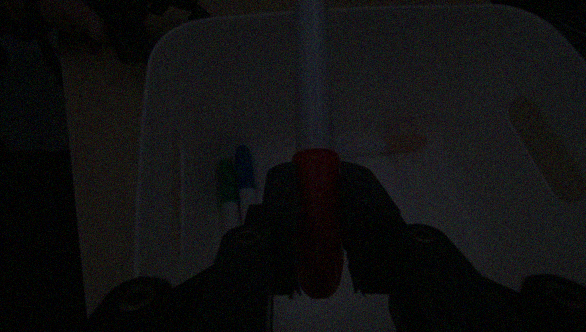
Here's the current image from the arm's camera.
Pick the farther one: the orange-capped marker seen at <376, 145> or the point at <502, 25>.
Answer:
The orange-capped marker seen at <376, 145>
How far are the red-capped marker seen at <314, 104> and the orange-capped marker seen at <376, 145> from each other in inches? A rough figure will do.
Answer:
Around 8 inches
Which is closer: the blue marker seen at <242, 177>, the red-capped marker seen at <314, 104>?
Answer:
The red-capped marker
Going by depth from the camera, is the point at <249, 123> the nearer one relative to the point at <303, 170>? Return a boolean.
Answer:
False
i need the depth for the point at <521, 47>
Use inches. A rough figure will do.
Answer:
Around 8 inches
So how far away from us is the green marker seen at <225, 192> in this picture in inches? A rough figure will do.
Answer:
Around 10 inches
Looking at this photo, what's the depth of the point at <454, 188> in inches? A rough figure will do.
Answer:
Around 12 inches
